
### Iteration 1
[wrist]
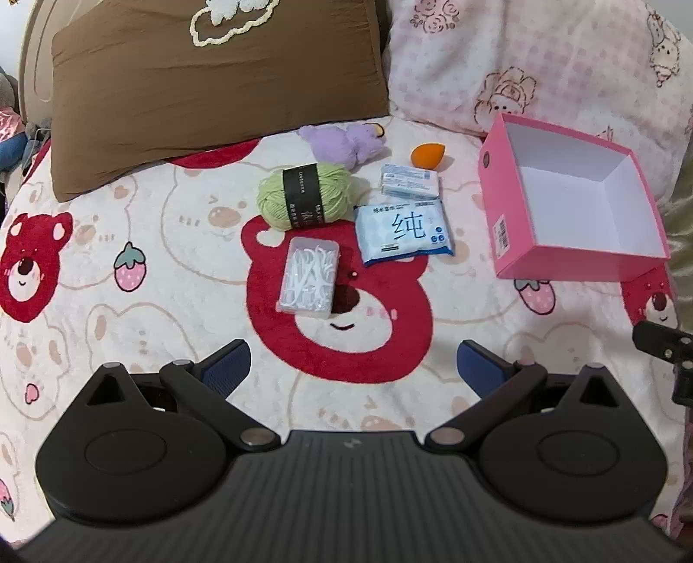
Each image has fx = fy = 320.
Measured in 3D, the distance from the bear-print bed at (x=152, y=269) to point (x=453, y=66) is 54cm.

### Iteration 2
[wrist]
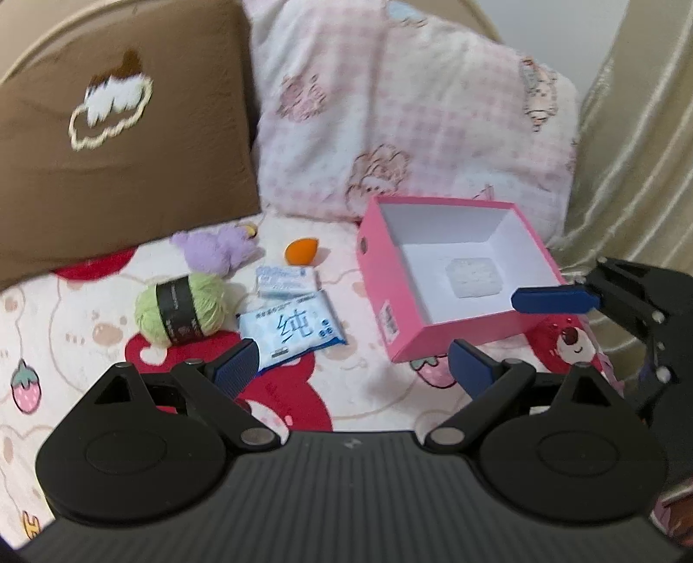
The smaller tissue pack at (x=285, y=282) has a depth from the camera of 44cm.
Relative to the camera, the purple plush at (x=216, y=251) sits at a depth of 42cm.
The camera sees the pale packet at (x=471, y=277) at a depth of 52cm.
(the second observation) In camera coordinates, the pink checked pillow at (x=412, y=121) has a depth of 47cm.
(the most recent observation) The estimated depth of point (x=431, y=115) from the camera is 47cm.
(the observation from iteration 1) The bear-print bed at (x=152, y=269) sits 40cm from the camera.
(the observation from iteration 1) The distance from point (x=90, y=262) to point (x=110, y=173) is 16cm.
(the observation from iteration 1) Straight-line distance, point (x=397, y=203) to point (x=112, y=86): 50cm.
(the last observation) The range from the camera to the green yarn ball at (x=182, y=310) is 33cm.
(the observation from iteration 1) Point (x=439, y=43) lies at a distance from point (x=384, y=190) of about 24cm.
